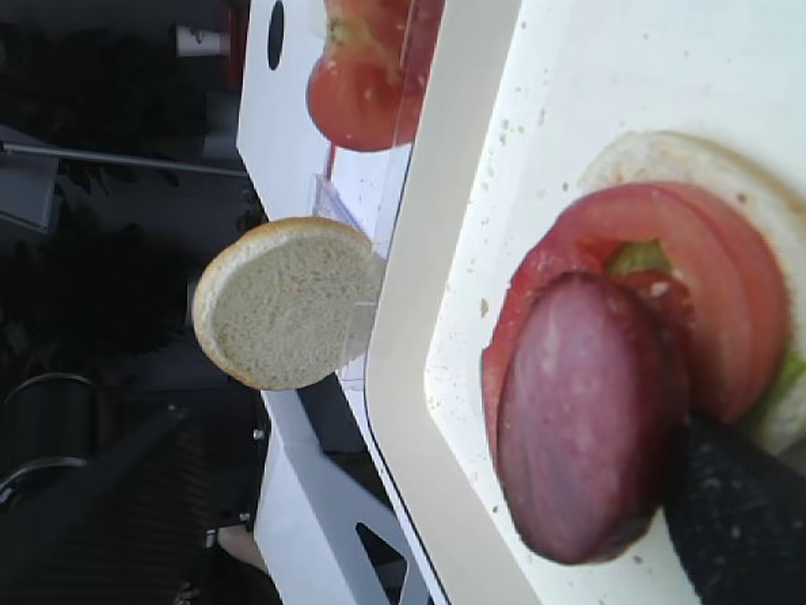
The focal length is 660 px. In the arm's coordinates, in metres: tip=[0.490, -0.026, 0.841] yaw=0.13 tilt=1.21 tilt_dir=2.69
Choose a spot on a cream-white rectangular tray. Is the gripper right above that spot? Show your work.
Cream-white rectangular tray: at (746, 60)
Where the gripper would land: (538, 454)
Error right in the image ≈ 0.017 m
Error up in the image ≈ 0.084 m
Image right, in the arm's axes = (cos(yaw), sin(yaw)) = (cos(0.13), sin(0.13)) = (0.992, 0.130)
Image up, in the arm's axes = (-sin(yaw), cos(yaw)) = (-0.130, 0.992)
Move = error right × image right + error up × image up = 0.017 × (0.992, 0.130) + 0.084 × (-0.130, 0.992) = (0.006, 0.086) m
Goal = tip + move = (0.490, -0.026) + (0.006, 0.086) = (0.496, 0.060) m
Length of the move = √(0.006² + 0.086²) = 0.086 m
Lined up (within 0.02 m)? 0.086 ≥ 0.02, so no
